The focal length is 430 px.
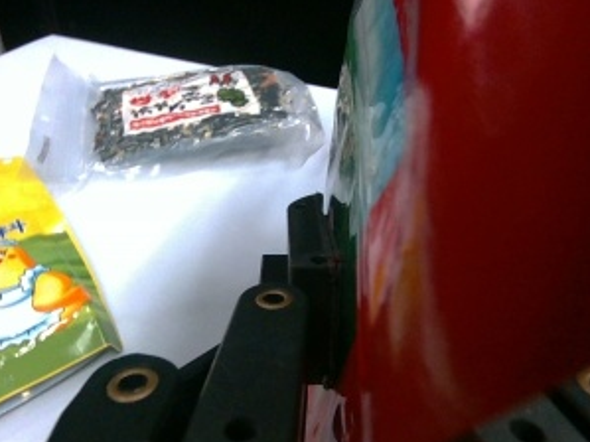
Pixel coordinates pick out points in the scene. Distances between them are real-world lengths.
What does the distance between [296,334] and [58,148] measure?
1.141 feet

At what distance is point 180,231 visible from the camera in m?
0.300

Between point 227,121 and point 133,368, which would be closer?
point 133,368

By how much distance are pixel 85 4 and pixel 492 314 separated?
1428mm

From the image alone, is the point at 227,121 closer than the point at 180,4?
Yes

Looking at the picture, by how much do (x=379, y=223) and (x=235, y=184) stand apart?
0.291 meters

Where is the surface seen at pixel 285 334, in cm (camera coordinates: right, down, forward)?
(-0.2, 1.8, 6.9)

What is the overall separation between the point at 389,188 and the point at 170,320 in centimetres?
21.1

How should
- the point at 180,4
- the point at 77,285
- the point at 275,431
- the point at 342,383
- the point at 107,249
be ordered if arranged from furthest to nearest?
the point at 180,4 → the point at 107,249 → the point at 77,285 → the point at 342,383 → the point at 275,431

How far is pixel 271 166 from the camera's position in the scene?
372mm

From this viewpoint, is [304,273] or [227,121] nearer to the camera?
[304,273]

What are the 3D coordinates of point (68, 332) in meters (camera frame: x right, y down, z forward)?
(-0.115, 0.056, 0.213)

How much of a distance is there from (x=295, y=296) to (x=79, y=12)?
1.430 metres

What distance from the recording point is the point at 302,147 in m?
0.386

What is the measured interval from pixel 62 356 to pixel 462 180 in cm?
21.6

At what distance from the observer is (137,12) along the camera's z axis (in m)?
1.088

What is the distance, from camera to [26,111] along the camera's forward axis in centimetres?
40.5

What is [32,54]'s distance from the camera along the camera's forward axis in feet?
1.651

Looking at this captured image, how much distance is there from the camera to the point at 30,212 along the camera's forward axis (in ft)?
0.917

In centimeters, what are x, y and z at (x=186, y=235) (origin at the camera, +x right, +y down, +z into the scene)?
(-7.6, 1.0, 29.8)

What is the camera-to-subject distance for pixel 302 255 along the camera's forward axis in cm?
8.8

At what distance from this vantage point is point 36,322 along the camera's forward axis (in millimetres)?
212

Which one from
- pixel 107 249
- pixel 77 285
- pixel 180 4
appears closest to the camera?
pixel 77 285
